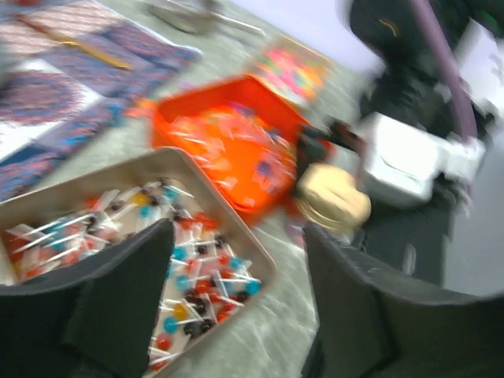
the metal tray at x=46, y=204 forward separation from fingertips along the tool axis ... 8.5 cm
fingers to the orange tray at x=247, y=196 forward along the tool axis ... 16.0 cm
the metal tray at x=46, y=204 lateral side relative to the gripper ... left
